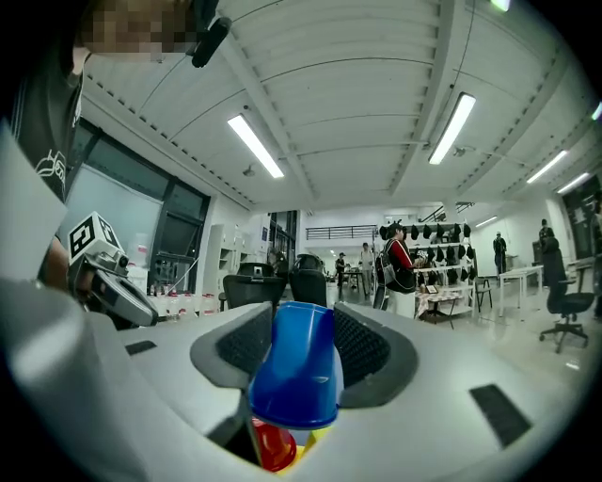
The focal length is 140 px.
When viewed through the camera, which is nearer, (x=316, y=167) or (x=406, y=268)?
(x=406, y=268)

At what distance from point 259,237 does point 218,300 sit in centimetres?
249.9

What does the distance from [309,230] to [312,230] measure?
0.100 meters

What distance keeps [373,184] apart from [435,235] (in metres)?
1.686

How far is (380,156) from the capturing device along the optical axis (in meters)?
2.134

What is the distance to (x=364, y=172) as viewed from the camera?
261.2cm

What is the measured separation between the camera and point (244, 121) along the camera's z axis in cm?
125.9

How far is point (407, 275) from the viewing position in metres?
1.489

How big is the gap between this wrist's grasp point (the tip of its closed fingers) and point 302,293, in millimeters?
1112

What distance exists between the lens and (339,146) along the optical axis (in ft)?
6.646

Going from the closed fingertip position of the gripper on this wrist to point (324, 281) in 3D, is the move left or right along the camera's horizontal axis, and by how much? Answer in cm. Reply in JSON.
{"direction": "right", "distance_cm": 14.9}

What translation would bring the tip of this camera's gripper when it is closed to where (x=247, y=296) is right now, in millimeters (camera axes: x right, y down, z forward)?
(-468, 450, 989)

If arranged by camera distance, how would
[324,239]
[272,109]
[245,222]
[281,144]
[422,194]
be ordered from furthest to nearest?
[324,239]
[245,222]
[422,194]
[281,144]
[272,109]

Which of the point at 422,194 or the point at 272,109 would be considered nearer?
the point at 272,109

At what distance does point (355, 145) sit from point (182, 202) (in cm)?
351.3

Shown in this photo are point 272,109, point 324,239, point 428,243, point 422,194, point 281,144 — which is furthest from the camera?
point 324,239

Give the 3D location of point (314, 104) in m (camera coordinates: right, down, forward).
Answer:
(0.125, -1.614, 1.359)

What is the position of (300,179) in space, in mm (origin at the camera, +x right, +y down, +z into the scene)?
(-75, -1119, 2677)

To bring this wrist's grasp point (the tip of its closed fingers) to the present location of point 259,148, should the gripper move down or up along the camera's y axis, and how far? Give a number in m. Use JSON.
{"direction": "up", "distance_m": 1.233}

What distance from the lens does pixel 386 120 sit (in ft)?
4.703

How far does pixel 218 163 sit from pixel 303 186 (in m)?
1.787

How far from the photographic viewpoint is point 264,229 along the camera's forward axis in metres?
4.550

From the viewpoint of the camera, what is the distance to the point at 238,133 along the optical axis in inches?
55.02

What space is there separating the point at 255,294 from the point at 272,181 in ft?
8.551

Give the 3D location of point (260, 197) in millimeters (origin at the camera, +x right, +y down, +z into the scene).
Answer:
(-1222, -1078, 3750)

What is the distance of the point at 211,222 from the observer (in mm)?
2763

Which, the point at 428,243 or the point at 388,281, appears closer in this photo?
the point at 388,281
